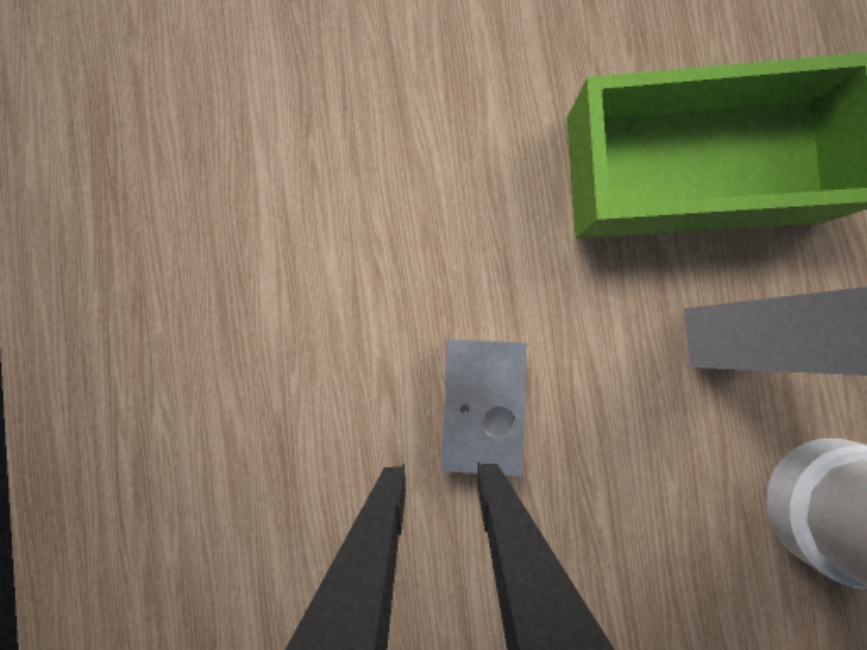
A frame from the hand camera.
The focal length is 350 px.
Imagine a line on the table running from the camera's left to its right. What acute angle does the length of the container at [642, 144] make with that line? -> ~3 deg
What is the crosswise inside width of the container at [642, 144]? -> ~8 cm
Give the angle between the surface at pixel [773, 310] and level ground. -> ~70 deg
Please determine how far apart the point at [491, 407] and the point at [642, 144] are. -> ~22 cm
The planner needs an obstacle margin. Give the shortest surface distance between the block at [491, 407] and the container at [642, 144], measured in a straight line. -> ~9 cm
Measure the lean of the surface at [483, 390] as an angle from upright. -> ~90 deg
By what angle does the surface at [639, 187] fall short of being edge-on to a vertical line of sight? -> ~90 deg
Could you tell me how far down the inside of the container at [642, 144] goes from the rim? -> ~3 cm
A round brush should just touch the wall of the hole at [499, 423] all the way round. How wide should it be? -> ~2 cm
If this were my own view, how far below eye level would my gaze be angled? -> ~85 deg
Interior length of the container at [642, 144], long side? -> ~16 cm
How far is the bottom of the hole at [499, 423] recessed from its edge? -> ~1 cm
